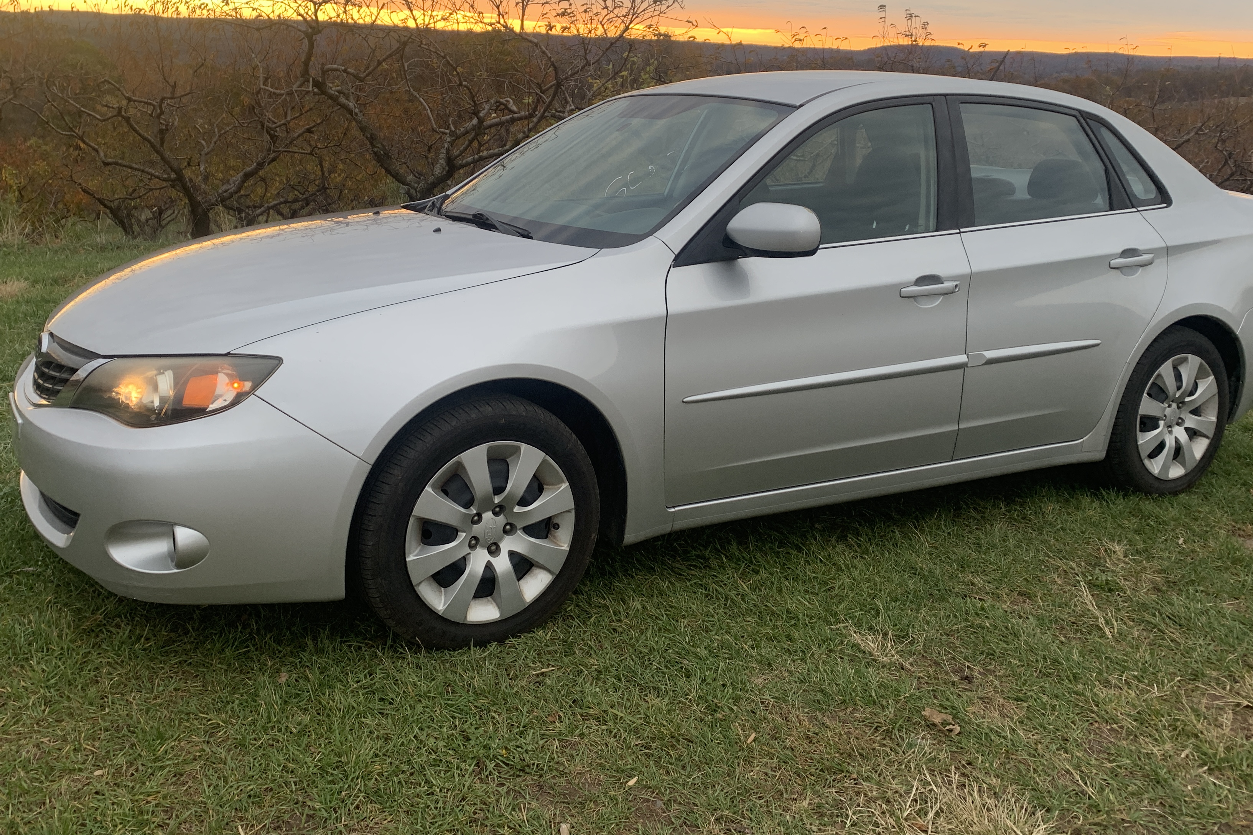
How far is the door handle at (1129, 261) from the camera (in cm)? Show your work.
Opposite edges: (1109, 261), (1154, 256)
Actual span ≈ 14.9 cm
Apparent span = sqrt((1154 - 1109)^2 + (261 - 256)^2) = 45 px
Focal length ≈ 1160 px
Depth = focal length * actual span / apparent span = 1160 * 14.9 / 45 = 384.1 cm
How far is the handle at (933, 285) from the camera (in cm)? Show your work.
Opposite edges: (899, 289), (959, 284)
Actual span ≈ 17.4 cm
Apparent span = sqrt((959 - 899)^2 + (289 - 284)^2) = 60 px
Depth = focal length * actual span / apparent span = 1160 * 17.4 / 60 = 336.4 cm
